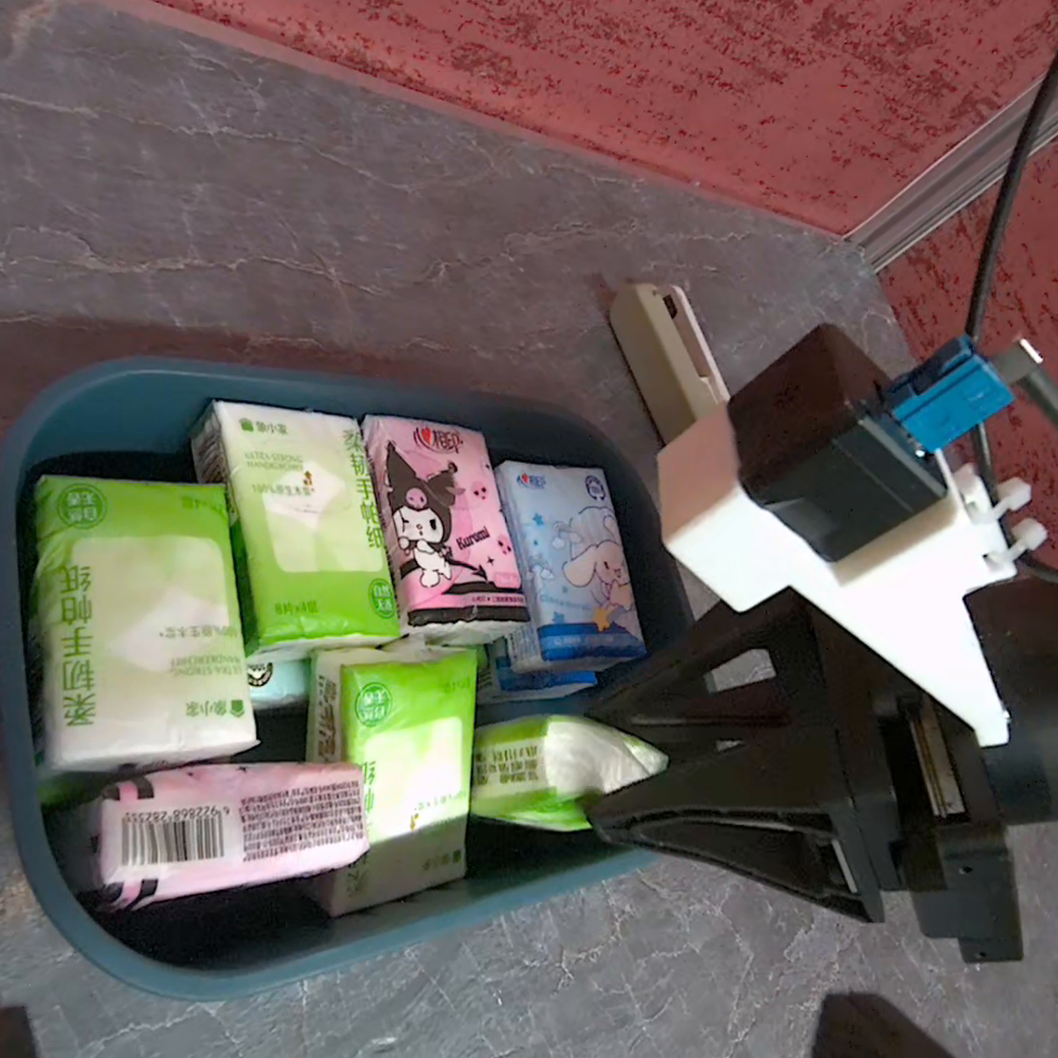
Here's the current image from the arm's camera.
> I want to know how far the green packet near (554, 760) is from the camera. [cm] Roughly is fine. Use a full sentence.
The camera is separated from the green packet near (554, 760) by 25 cm.
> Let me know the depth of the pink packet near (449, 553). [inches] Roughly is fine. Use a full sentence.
From the lens, the pink packet near (449, 553) is about 11 in away.
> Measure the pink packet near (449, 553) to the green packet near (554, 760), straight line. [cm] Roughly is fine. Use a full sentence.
The segment joining the pink packet near (449, 553) and the green packet near (554, 760) has a length of 7 cm.
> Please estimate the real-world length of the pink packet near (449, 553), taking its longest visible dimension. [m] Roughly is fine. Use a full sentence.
Measured along its longest side, the pink packet near (449, 553) is about 0.08 m.
